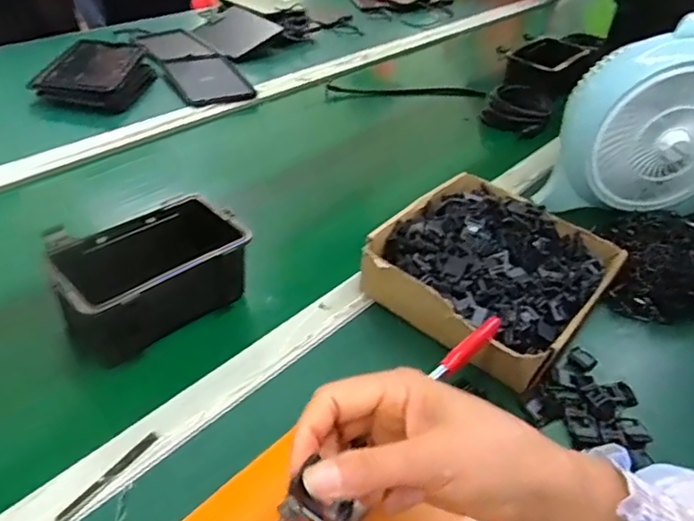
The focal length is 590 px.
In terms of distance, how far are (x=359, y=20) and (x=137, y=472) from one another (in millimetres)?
1111

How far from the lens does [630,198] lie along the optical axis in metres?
0.792

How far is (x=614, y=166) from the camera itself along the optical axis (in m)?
0.742

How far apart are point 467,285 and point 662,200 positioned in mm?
384

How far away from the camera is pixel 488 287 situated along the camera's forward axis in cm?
57.0

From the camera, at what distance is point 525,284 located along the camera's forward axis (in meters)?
0.585

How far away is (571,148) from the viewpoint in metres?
0.731

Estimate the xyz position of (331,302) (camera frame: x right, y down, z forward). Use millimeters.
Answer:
(-16, 43, 614)

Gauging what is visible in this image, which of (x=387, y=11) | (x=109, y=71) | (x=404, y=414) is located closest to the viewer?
(x=404, y=414)

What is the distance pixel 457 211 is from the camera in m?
0.629

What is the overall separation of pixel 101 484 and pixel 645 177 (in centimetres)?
68.4

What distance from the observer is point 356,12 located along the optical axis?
1.320 m

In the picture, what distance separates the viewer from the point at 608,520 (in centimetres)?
30.0

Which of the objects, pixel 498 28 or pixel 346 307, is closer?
pixel 346 307

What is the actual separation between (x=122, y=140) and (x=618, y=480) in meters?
0.820

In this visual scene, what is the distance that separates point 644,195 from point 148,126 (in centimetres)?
72.1

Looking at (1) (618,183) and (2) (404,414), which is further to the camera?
(1) (618,183)

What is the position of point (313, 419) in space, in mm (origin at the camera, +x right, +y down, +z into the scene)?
(-17, 79, 293)

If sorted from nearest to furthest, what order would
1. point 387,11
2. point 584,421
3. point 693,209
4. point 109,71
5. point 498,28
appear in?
point 584,421 < point 693,209 < point 109,71 < point 387,11 < point 498,28

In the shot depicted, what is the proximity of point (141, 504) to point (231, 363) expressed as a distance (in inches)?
6.21

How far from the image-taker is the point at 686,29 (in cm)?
65.2

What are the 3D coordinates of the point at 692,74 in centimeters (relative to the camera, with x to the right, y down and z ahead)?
(38.2, -20.5, 65.1)

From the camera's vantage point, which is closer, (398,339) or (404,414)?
(404,414)
